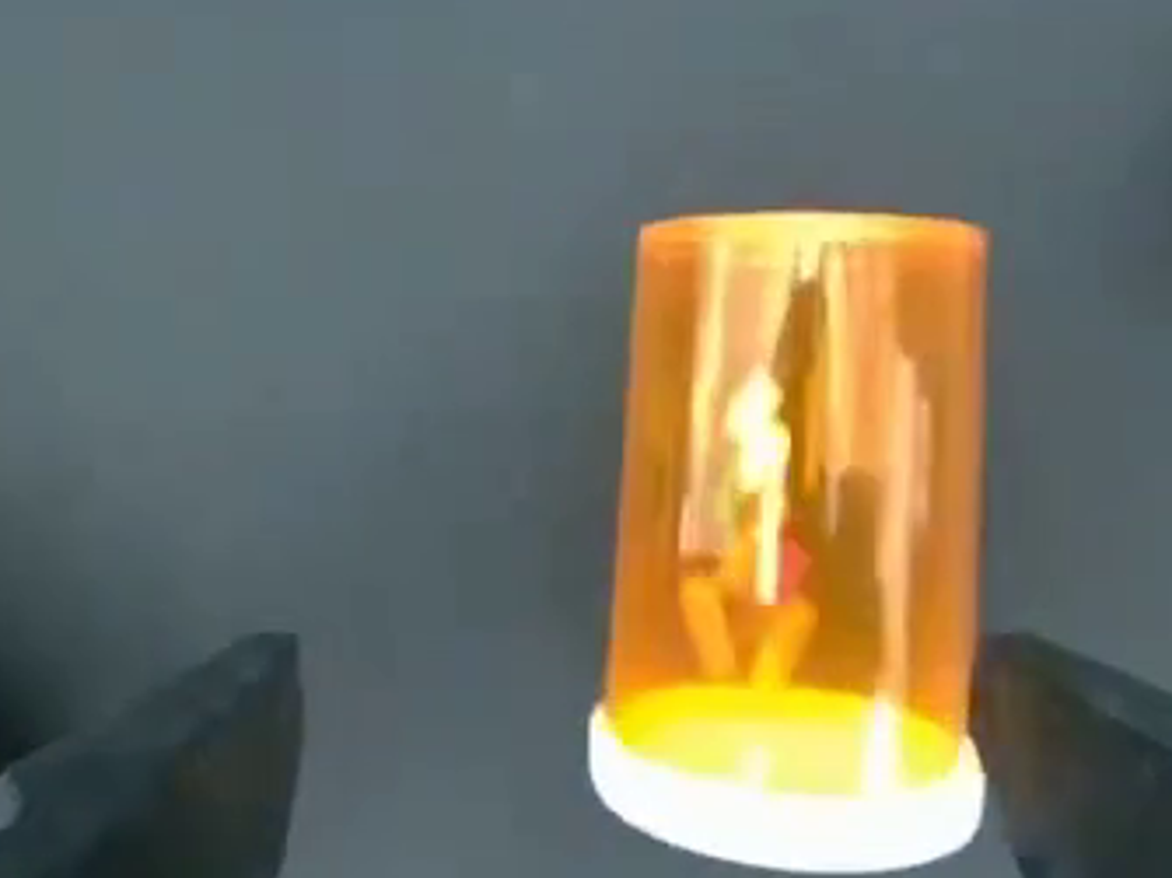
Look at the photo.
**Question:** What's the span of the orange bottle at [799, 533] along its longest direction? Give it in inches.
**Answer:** about 2.4 in

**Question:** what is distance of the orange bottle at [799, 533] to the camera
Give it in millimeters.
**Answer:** about 108 mm

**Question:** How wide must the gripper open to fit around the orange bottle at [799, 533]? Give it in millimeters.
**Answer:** about 36 mm

